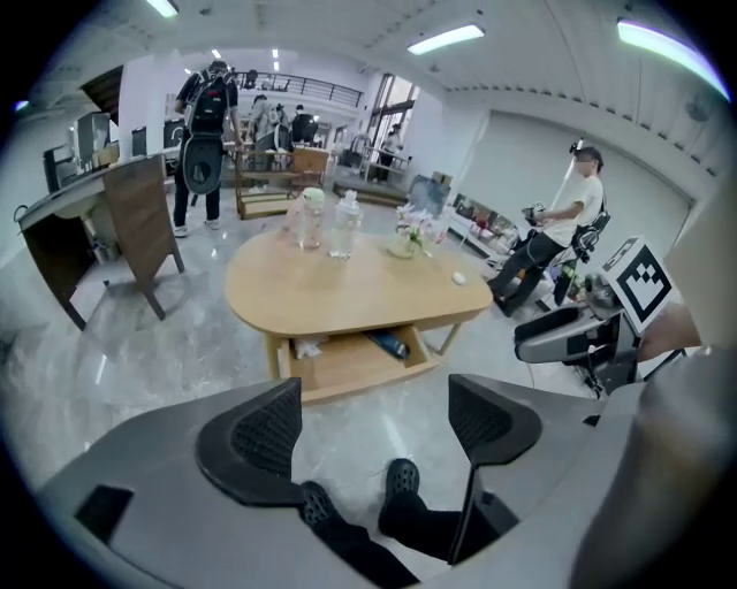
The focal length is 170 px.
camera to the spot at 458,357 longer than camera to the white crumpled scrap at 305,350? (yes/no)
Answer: yes
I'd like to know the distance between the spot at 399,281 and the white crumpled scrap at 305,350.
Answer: 34.2 cm
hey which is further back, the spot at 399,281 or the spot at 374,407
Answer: the spot at 374,407
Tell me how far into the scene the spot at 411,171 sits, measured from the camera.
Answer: 351.4 cm
